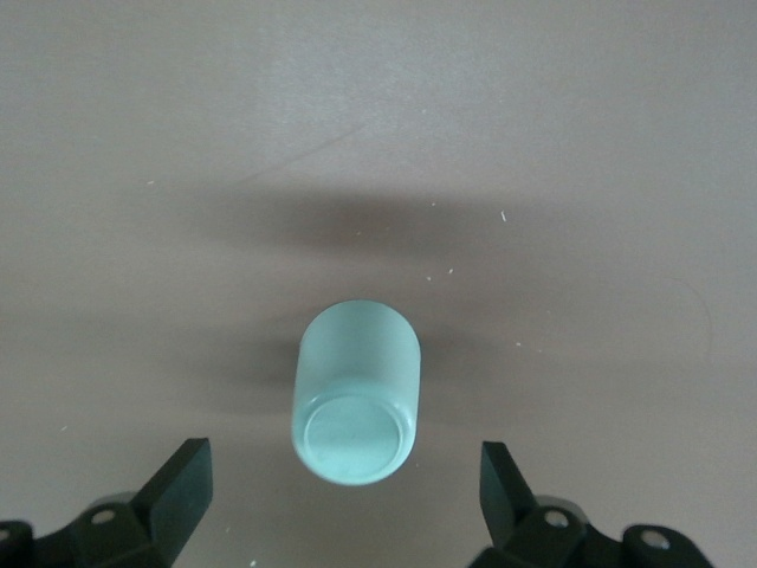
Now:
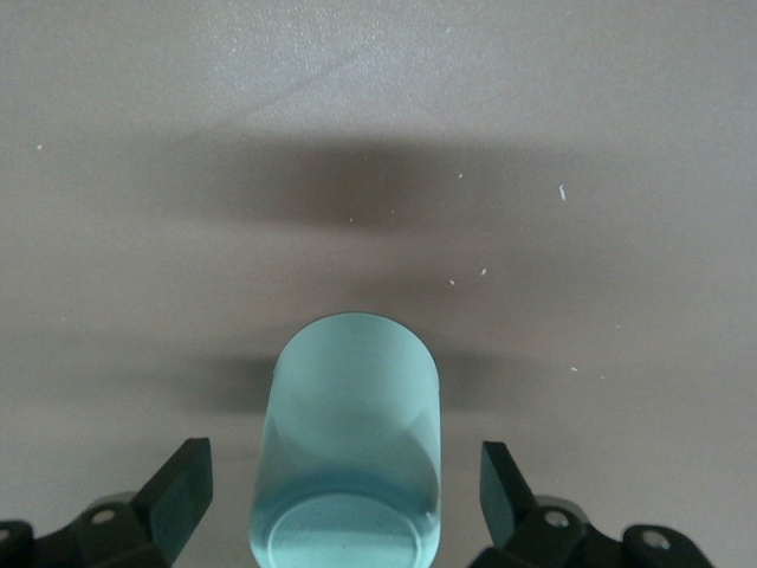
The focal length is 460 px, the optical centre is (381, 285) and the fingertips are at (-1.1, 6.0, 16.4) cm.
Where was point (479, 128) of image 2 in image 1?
[446, 174]
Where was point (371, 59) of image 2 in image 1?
[374, 128]
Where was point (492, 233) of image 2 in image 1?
[456, 245]
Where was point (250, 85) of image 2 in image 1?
[294, 143]
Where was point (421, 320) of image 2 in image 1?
[407, 305]
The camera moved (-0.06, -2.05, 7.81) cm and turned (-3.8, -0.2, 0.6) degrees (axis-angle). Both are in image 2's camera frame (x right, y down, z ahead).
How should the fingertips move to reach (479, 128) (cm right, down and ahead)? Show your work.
Same point in image 1: (446, 174)
Lens distortion: small
Corrected for the turn = (446, 174) rotated by (3.8, 0.2, -0.6) degrees = (448, 140)
Disparity in x = 448 − 479 = -31 px
Pixels from centre = 448 − 381 = 67 px
Depth = (focal length × move right − pixels from centre × move ahead) / disparity = (460 × (-0.06) − 67 × 7.81) / (-31) = (-27.6 − 523.27) / (-31) = -550.87 / (-31) = 17.8 cm
Right of the camera = (x − centre x) × depth / focal length = (479 − 381) × 17.8 / 460 = 3.8 cm
Down from the camera = (y − centre y) × depth / focal length = (128 − 285) × 17.8 / 460 = -6.1 cm
From the fingertips = (right, down, depth) − fingertips = (3.8, -6.1, 17.8) − (-1.1, 6.0, 16.4) = (4.9, -12.1, 1.4) cm
Between the fingers? no
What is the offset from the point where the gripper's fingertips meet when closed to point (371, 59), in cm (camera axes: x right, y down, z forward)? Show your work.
Same point in image 1: (374, 128)
Lens distortion: small
Corrected for the turn = (374, 128) rotated by (3.8, 0.2, -0.6) degrees = (374, 93)
Disparity in y = 93 − 59 = 34 px
Pixels from centre = 93 − 285 = -192 px
Depth = (focal length × move down − pixels from centre × move ahead) / disparity = (460 × (-2.05) − (-192) × 7.81) / 34 = (-943 − (-1499.52)) / 34 = 556.52 / 34 = 16.4 cm
Right of the camera = (x − centre x) × depth / focal length = (371 − 381) × 16.4 / 460 = -0.4 cm
Down from the camera = (y − centre y) × depth / focal length = (59 − 285) × 16.4 / 460 = -8.1 cm
From the fingertips = (right, down, depth) − fingertips = (-0.4, -8.1, 16.4) − (-1.1, 6.0, 16.4) = (0.7, -14.1, 0.0) cm
Between the fingers? no
